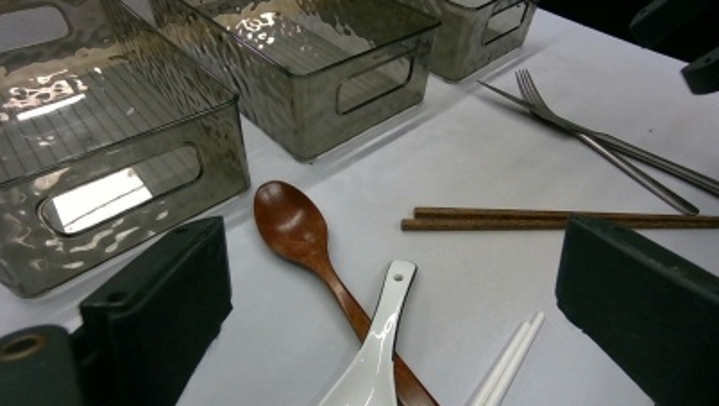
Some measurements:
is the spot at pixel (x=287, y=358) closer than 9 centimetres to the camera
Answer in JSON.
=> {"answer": false}
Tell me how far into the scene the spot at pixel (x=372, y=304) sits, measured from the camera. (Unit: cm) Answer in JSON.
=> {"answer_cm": 23.1}
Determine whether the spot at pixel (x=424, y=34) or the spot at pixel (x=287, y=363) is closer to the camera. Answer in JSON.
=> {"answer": "spot at pixel (x=287, y=363)"}
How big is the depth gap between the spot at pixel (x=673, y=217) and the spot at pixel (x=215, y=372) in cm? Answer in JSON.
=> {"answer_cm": 8.4}
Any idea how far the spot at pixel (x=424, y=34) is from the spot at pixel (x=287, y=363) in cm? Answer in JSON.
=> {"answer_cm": 26.4}
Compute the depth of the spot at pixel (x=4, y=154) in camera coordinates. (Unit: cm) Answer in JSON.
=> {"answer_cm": 29.7}
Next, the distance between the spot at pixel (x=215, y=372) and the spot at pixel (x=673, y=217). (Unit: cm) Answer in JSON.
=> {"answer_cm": 32.8}
